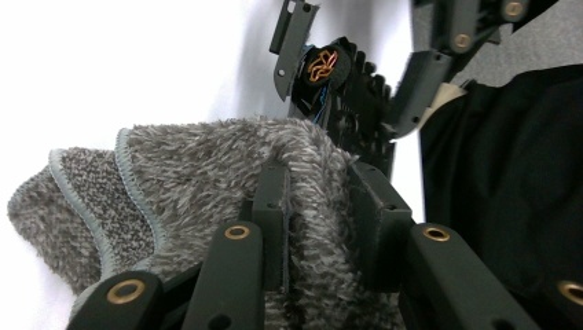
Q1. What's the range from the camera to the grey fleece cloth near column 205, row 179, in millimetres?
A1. Close to 94 millimetres.

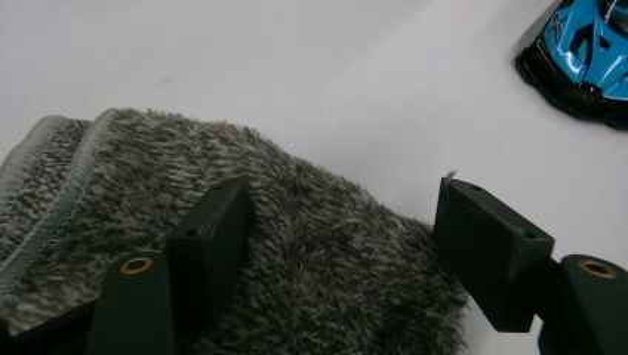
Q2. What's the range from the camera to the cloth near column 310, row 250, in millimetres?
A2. Close to 102 millimetres.

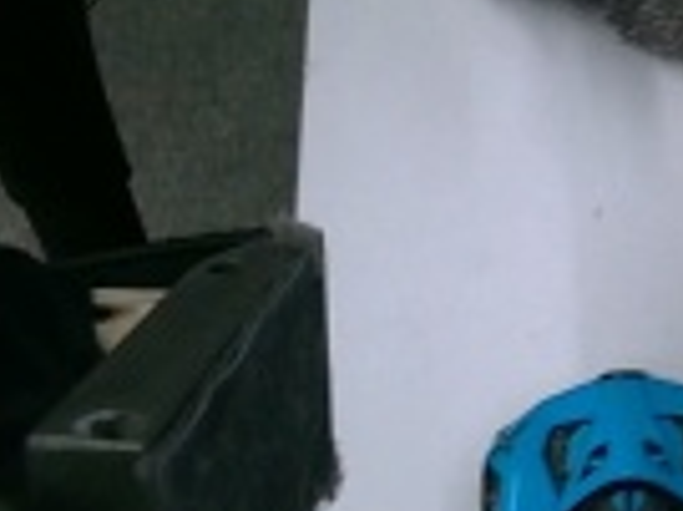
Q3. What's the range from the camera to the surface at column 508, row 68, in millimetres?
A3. Close to 338 millimetres.

